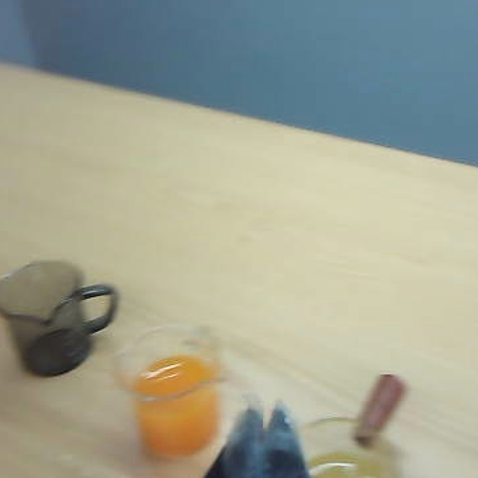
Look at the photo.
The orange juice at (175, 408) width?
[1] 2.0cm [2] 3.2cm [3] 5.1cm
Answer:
[3] 5.1cm
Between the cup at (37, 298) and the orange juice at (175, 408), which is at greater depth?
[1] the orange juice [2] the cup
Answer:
[2] the cup
